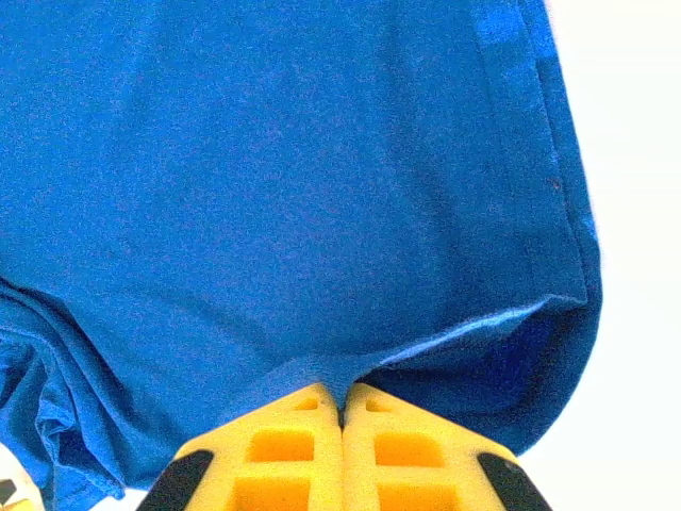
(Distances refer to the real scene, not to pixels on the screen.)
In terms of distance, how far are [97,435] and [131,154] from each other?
20.1cm

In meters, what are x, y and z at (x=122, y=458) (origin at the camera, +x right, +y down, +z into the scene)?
(-0.155, 0.146, 0.297)

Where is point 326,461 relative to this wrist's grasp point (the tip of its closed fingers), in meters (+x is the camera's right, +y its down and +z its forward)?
(-0.003, -0.003, -0.033)

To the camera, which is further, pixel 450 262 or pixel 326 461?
pixel 450 262

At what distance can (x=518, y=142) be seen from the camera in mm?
163

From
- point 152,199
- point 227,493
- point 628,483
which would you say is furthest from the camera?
point 152,199

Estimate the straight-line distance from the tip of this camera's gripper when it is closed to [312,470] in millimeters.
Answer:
35

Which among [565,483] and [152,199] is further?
[152,199]

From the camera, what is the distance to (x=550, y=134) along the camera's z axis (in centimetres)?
15.6

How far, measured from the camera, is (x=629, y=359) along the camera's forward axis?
15.3cm

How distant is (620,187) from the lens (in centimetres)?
14.7

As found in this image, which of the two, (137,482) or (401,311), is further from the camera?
(137,482)

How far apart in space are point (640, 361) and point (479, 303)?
6.0cm

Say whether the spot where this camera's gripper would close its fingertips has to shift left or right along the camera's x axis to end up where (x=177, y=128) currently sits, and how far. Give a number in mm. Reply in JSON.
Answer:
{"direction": "left", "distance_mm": 94}

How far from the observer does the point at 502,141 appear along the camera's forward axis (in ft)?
0.546

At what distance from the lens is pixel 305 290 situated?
0.705 feet

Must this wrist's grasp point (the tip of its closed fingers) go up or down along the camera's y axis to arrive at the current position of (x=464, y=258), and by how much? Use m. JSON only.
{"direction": "up", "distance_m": 0.033}

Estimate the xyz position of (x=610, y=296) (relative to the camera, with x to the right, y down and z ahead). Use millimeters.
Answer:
(101, 15, 154)

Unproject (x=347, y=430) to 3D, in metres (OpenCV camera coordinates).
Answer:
(0.002, 0.029, 0.070)

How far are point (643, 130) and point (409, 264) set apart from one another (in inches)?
3.87

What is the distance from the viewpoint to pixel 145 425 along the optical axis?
0.286 meters

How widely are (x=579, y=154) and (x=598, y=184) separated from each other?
13 mm

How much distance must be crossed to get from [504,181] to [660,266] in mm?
61

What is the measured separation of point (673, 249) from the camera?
0.469 ft

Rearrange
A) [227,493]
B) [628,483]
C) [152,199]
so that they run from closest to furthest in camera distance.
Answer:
[227,493] → [628,483] → [152,199]

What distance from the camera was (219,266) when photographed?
24.0cm

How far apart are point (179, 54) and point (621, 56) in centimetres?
21.0
